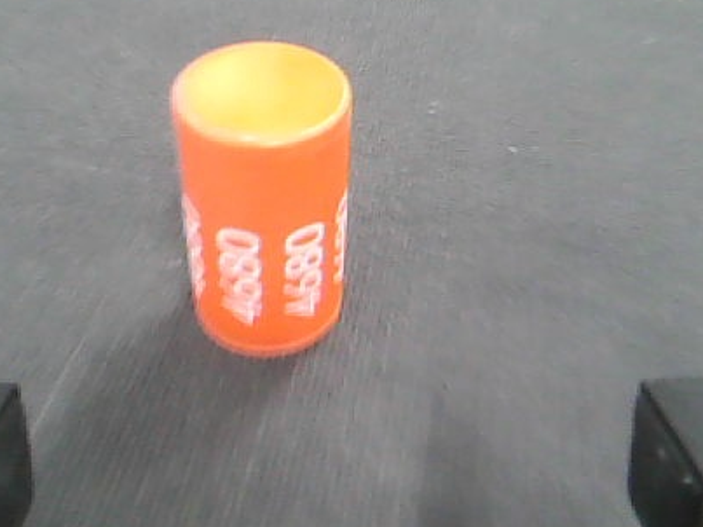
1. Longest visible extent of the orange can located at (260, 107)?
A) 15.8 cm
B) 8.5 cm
B
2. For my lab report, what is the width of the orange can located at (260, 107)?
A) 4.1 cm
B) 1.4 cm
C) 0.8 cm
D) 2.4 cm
A
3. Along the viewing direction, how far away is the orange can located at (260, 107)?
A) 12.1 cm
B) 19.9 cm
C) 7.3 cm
B
